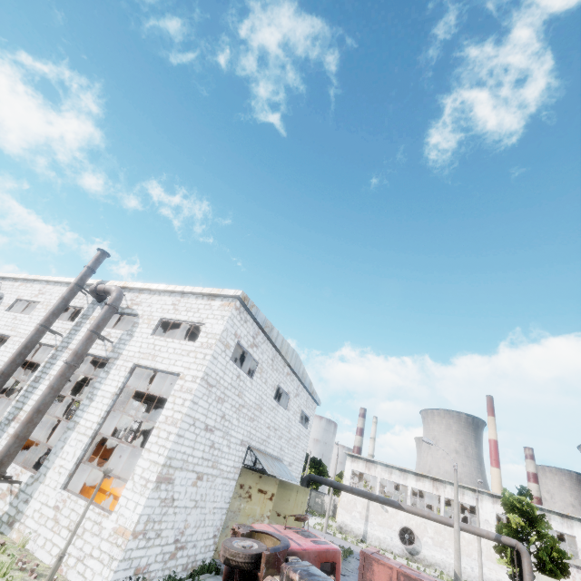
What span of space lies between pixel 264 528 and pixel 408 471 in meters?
40.7

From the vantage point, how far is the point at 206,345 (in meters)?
13.2

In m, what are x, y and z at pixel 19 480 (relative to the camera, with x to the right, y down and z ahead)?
(-11.05, 7.75, 11.84)

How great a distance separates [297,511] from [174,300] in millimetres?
16483

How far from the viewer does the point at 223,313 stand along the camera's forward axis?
14016mm

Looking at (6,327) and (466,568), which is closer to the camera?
(6,327)

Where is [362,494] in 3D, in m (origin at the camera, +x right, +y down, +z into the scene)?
(6.39, 18.03, 25.70)

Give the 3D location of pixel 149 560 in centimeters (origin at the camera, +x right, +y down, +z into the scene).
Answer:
(-500, 957, 1030)

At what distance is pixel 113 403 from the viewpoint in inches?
510

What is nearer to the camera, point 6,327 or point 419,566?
point 6,327

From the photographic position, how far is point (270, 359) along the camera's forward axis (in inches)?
719

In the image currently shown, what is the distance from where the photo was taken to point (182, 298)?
50.8 ft

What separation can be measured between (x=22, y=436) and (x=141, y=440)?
74.4ft

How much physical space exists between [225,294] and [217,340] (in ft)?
7.88

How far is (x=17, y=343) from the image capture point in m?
17.3

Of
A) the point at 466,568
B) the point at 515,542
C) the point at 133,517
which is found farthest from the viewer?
the point at 466,568

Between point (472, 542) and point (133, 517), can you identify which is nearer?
point (133, 517)

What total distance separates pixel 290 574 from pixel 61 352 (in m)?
15.8

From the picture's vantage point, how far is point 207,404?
12766 mm

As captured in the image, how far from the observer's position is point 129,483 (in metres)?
10.5

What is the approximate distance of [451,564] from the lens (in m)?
35.0

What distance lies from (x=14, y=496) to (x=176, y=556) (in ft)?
22.4

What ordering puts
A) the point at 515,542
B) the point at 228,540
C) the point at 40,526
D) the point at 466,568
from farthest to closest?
the point at 466,568 → the point at 515,542 → the point at 40,526 → the point at 228,540
